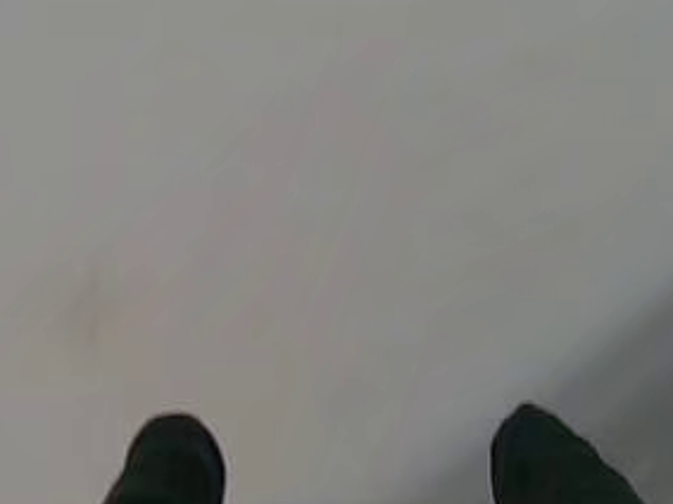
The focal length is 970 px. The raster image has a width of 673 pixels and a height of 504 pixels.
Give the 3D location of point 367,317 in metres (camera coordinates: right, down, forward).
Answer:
(0.009, 0.019, 0.277)

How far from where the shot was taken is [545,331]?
277mm

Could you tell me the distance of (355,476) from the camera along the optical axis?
261 mm

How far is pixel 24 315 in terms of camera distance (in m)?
0.288

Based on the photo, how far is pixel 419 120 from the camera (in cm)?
30.4

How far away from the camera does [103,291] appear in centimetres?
28.9

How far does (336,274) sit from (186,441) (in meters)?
0.185

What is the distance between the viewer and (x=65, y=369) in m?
0.278

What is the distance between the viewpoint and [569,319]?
27.8 centimetres

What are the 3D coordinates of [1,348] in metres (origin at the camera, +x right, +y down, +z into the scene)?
(-0.100, 0.029, 0.284)

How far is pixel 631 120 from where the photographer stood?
11.71 inches

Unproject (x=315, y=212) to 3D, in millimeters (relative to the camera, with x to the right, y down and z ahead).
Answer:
(-7, -11, 293)

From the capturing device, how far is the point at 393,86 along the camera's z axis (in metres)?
0.310
